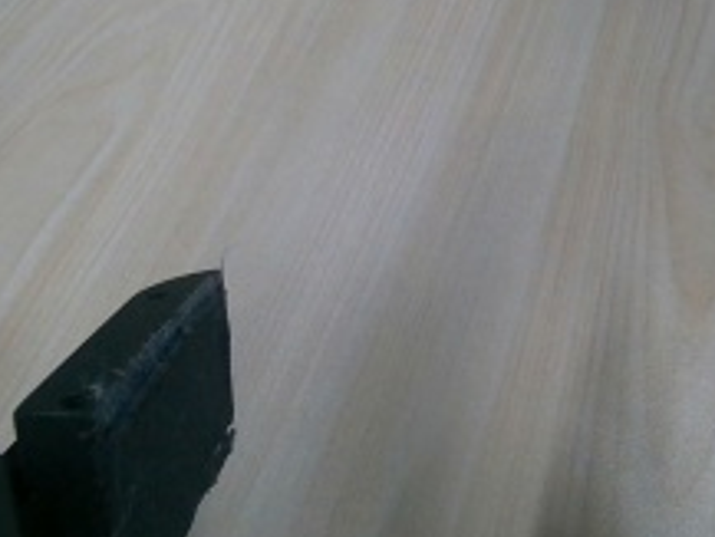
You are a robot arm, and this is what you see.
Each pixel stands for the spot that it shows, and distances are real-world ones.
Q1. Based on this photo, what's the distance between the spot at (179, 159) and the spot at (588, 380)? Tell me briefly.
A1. About 12.1cm apart.

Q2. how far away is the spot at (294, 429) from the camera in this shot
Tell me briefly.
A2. 15.1cm, roughly.

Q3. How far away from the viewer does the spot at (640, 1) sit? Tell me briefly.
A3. Roughly 20.4cm.

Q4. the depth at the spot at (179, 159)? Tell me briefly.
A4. Somewhere near 19.8cm.

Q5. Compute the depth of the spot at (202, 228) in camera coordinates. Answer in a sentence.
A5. It's about 18.3cm away.

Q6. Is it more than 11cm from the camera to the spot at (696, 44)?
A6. Yes

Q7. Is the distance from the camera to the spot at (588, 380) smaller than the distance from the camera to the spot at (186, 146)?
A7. Yes

